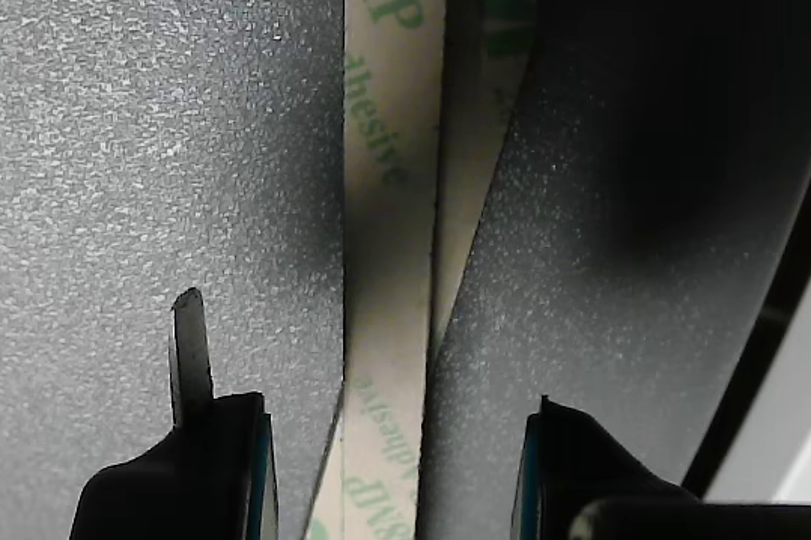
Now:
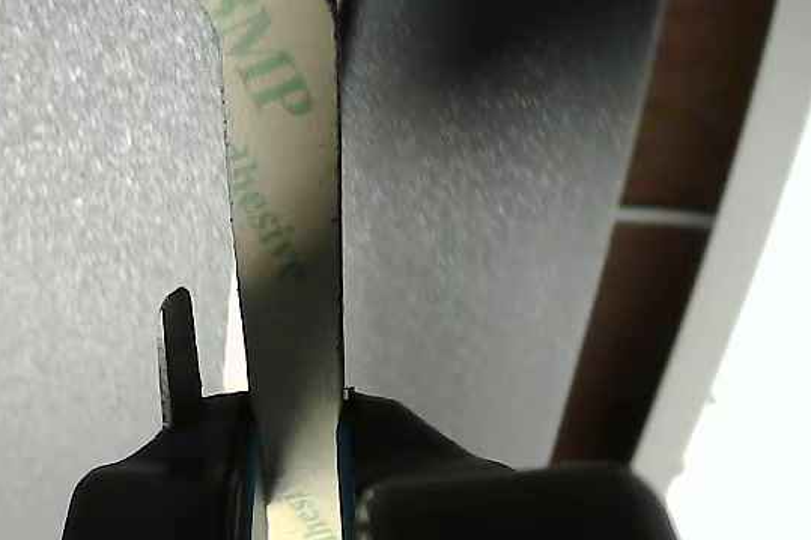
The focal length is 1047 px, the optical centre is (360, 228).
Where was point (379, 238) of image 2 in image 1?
[498, 366]
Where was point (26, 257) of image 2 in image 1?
[89, 352]
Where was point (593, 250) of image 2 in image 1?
[714, 389]
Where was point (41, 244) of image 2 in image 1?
[109, 340]
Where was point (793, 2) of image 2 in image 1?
out of view
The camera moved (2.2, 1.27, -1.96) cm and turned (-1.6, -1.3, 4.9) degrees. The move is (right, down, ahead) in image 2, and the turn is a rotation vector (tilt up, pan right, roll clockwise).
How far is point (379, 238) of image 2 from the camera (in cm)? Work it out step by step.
Match in image 1: (498, 366)
Lens distortion: small
With the camera's turn undone = (498, 366) rotated by (1.6, 1.3, -4.9) degrees = (532, 324)
Disparity in x = 532 − 379 = 153 px
Pixels from centre = 532 − 360 = 172 px
Depth = (focal length × move right − pixels from centre × move ahead) ÷ disparity = (1047 × 2.2 − 172 × (-1.96)) ÷ 153 = (2303.4 − (-337.12)) ÷ 153 = 2640.52 ÷ 153 = 17.3 cm
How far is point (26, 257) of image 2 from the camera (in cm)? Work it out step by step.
Match in image 1: (89, 352)
Lens distortion: too large to triangulate
Depth ≈ 17.2 cm
